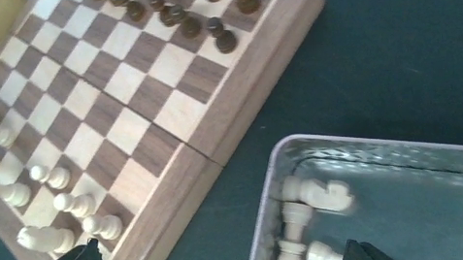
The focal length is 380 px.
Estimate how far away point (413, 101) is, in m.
0.225
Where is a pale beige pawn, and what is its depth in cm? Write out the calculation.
Location: (48, 238)
Edges: (16, 237), (75, 240)
Apparent size = √((75 - 16)² + (240 - 237)²) = 59 px
Physical size ≈ 3.9 cm
Distance from the camera = focal length · physical size / apparent size = 380 · 3.9 / 59 = 25.1 cm
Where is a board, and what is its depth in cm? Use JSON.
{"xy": [119, 101], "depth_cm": 29.2}
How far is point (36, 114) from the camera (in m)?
0.330
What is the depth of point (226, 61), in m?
0.262
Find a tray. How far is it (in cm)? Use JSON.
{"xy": [443, 208], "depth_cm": 19.8}
